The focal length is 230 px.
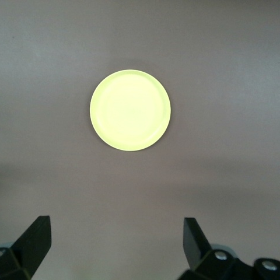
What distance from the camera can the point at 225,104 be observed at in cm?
53.6

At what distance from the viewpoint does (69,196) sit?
0.568 meters

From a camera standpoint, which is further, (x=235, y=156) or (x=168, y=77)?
(x=235, y=156)

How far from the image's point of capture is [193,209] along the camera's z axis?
57.8 centimetres

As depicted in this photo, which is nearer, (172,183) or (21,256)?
(21,256)

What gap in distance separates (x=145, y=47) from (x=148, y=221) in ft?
1.403

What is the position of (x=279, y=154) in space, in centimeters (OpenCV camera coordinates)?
(34.3, 3.7, 55.8)

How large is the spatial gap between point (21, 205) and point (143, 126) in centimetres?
37.3

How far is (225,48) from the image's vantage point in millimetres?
515

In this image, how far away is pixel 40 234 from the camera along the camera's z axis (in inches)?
5.14

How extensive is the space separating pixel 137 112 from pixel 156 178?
0.169m

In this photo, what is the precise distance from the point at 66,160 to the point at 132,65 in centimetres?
27.8

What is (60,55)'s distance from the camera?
1.674ft

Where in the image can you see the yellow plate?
(130, 110)

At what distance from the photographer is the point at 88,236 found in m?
0.587

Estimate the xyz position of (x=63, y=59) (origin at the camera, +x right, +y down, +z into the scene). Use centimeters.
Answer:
(-17.5, -18.4, 51.2)

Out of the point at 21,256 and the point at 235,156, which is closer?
the point at 21,256

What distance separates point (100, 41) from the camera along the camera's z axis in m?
0.507
